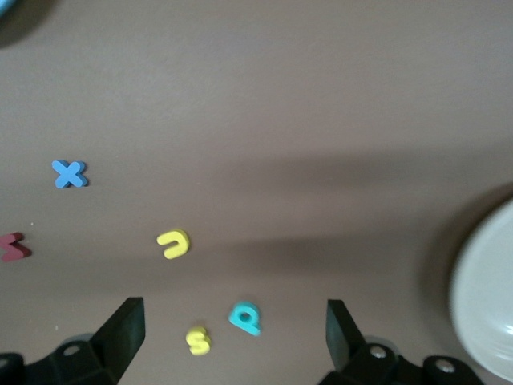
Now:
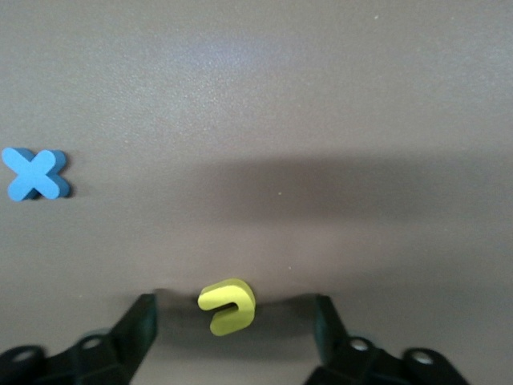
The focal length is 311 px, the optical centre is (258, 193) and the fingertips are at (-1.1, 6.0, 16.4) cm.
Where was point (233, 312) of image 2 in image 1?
[176, 245]
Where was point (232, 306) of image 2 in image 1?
[175, 242]
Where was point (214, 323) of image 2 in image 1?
[166, 252]
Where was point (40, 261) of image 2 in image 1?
[72, 221]
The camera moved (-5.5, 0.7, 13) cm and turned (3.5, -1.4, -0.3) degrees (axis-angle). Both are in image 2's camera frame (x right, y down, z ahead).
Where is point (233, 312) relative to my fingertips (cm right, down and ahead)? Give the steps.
Same point in image 1: (176, 245)
Lens distortion: small
Without the rotation = (176, 245) rotated by (-3.5, 1.4, 0.3) degrees = (183, 264)
Shift in x = 183 - 233 = -50 px
Pixels from centre = 183 - 258 = -75 px
Depth = (focal length · move right - pixels from centre · move ahead) / shift = (311 · (-5.5) - (-75) · 13) / (-50) = (-1710.5 - (-975)) / (-50) = -735.5 / (-50) = 14.7 cm
Right of the camera = (x - centre x) · depth / focal length = (233 - 258) · 14.7 / 311 = -1.2 cm
Down from the camera = (y - centre y) · depth / focal length = (312 - 193) · 14.7 / 311 = 5.6 cm
From the fingertips = (right, down, depth) - fingertips = (-1.2, 5.6, 14.7) - (-1.1, 6.0, 16.4) = (-0.1, -0.4, -1.7) cm
Is that point where the fingertips would close? yes
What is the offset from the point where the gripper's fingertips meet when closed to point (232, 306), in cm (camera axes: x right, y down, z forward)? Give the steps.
Same point in image 1: (175, 242)
Lens distortion: small
Without the rotation = (175, 242) rotated by (-3.5, 1.4, 0.3) degrees = (182, 261)
Shift in x = 182 - 232 = -50 px
Pixels from centre = 182 - 258 = -76 px
Depth = (focal length · move right - pixels from centre · move ahead) / shift = (311 · (-5.5) - (-76) · 13) / (-50) = (-1710.5 - (-988)) / (-50) = -722.5 / (-50) = 14.4 cm
Right of the camera = (x - centre x) · depth / focal length = (232 - 258) · 14.4 / 311 = -1.2 cm
Down from the camera = (y - centre y) · depth / focal length = (306 - 193) · 14.4 / 311 = 5.2 cm
From the fingertips = (right, down, depth) - fingertips = (-1.2, 5.2, 14.4) - (-1.1, 6.0, 16.4) = (-0.1, -0.8, -2.0) cm
Is that point where the fingertips would close? yes
